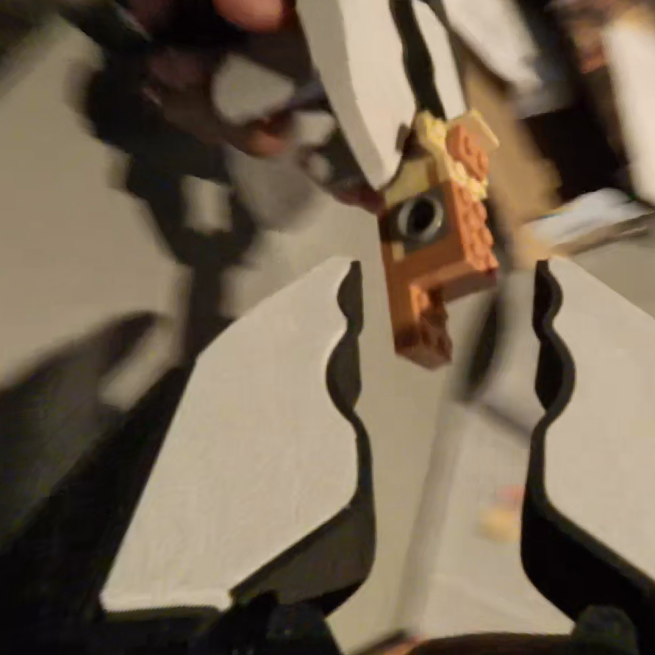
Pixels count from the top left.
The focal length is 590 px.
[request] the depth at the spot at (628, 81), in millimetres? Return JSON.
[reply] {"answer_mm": 391}
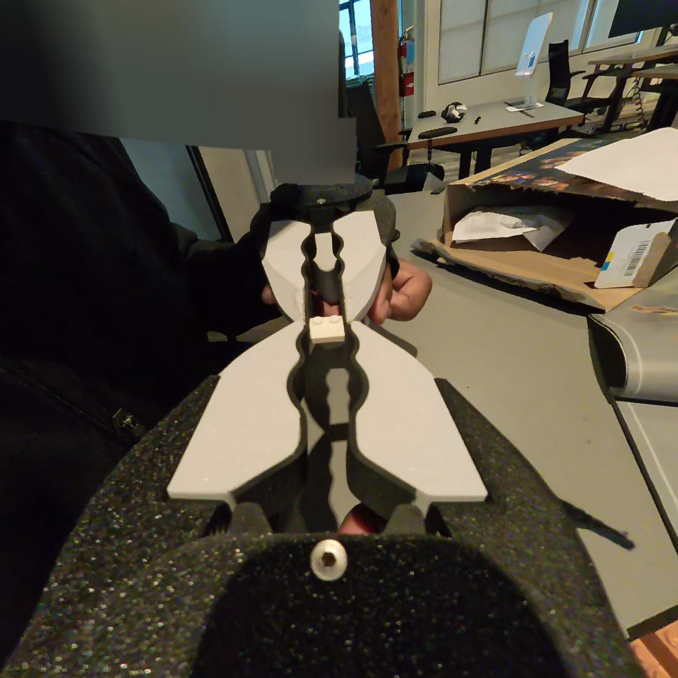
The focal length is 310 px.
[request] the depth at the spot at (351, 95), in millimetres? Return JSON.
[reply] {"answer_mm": 1940}
